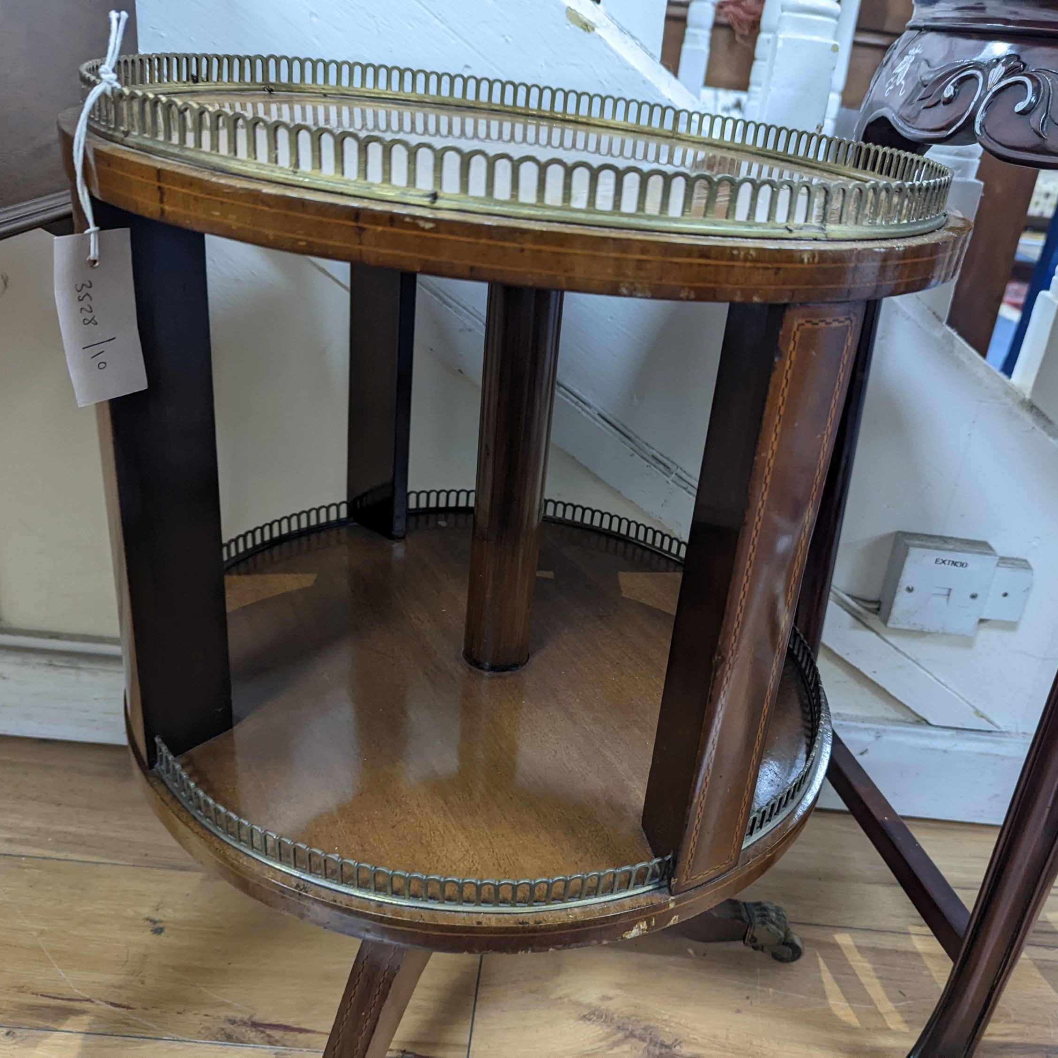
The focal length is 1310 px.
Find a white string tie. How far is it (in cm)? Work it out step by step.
Pixel: (81, 129)
Edges: (87, 262), (112, 11)
Apparent size = √((112 − 87)² + (262 − 11)²) = 252 px
Real size ≈ 12.0 cm
Distance = focal length × real size ÷ apparent size = 1310 × 12.0 ÷ 252 = 62.4 cm
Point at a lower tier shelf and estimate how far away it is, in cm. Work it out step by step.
Pixel: (451, 734)
Edges: (159, 745), (822, 739)
Apparent size = √((822 − 159)² + (745 − 739)²) = 663 px
Real size ≈ 43.9 cm
Distance = focal length × real size ÷ apparent size = 1310 × 43.9 ÷ 663 = 86.7 cm
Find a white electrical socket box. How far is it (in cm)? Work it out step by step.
Pixel: (937, 583)
Edges: (882, 599), (1025, 564)
Apparent size = √((1025 − 882)² + (599 − 564)²) = 147 px
Real size ≈ 14.0 cm
Distance = focal length × real size ÷ apparent size = 1310 × 14.0 ÷ 147 = 124.8 cm
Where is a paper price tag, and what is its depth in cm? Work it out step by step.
Pixel: (98, 316)
Edges: (87, 236), (108, 399)
Apparent size = √((108 − 87)² + (399 − 236)²) = 164 px
Real size ≈ 8.3 cm
Distance = focal length × real size ÷ apparent size = 1310 × 8.3 ÷ 164 = 66.3 cm
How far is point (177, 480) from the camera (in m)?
0.752
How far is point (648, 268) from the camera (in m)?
0.563
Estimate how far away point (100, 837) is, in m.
1.202
